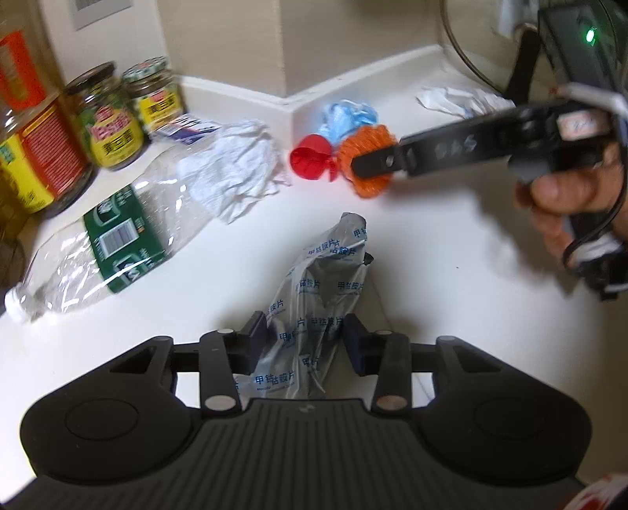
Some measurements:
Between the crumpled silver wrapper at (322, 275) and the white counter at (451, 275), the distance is 10.6 cm.
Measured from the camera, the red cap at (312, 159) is 24.9 cm away.
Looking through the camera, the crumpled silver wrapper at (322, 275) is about 14.8 cm away.
